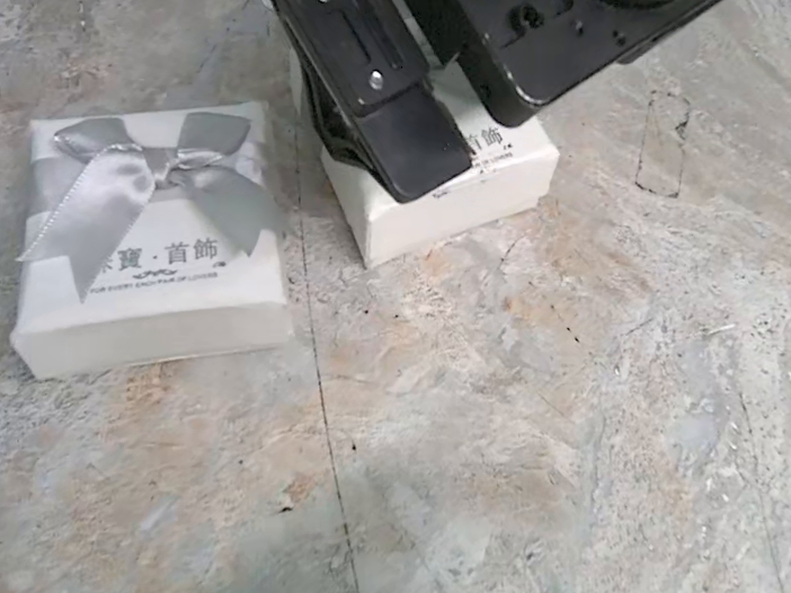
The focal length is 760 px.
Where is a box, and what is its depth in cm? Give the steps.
Pixel: (186, 291)
Opposite edges: (24, 252), (280, 222)
Size in pixels = √((280 - 24)² + (252 - 222)²) = 258 px
Real size ≈ 7.2 cm
Distance from the camera = focal length × real size / size in pixels = 760 × 7.2 / 258 = 21.2 cm
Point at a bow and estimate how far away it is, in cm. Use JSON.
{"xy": [104, 174], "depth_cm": 22.8}
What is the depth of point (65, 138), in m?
0.23
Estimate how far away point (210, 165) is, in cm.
23.7
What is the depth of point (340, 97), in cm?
16.7
